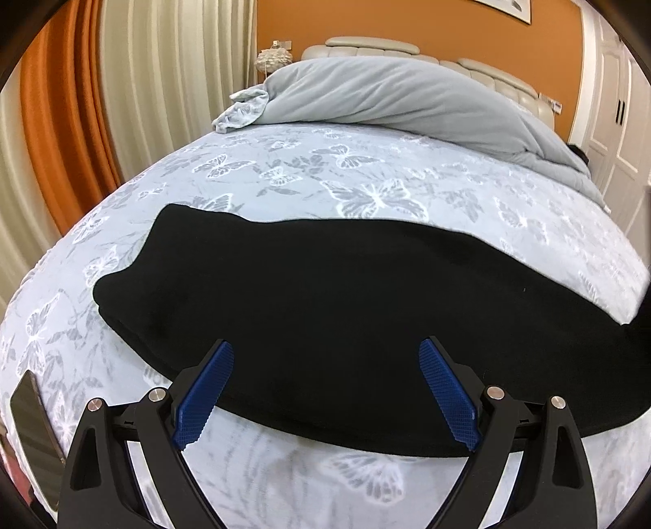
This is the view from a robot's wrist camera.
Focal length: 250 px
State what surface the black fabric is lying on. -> It is lying on a bed with a pale patterned sheet.
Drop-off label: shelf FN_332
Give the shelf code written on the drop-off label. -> FN_332
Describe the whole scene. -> A wide-angle view shows a bed with a pale butterfly-patterned sheet, a folded-back grey cover and a padded cream headboard against an orange wall. A black piece of fabric lies spread across the bed, with two dark gripper fingers with blue ribbed pads in front of it. Cream and orange curtains hang on the left, and pale cabinet doors are on the right.
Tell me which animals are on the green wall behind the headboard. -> The wall is orange and has no animals on it.
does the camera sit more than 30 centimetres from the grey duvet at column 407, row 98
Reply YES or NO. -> YES
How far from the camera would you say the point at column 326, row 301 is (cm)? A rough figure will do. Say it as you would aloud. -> eighteen centimetres
